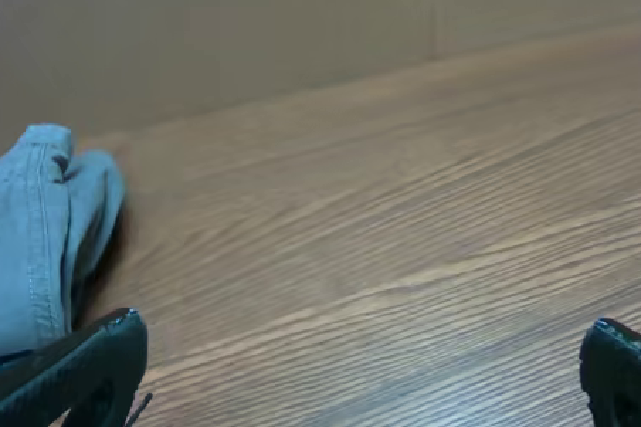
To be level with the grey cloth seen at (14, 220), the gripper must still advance 16.4 cm.
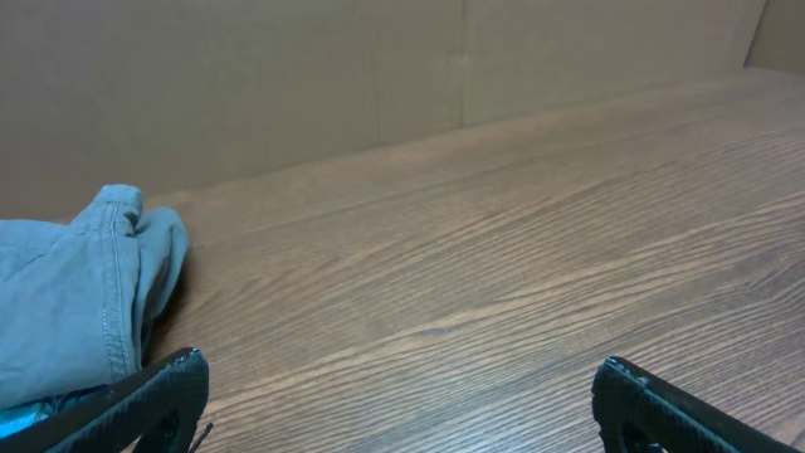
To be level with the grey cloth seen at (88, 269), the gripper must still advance 16.3 cm.
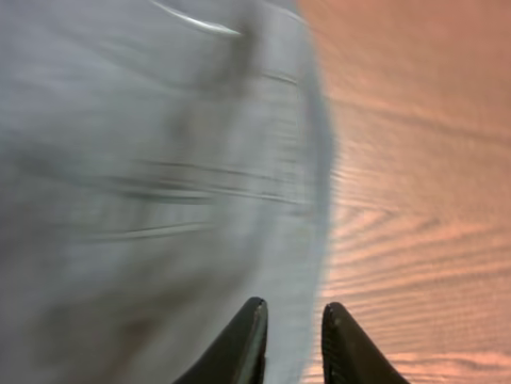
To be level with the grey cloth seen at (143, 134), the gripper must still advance 16.3 cm.
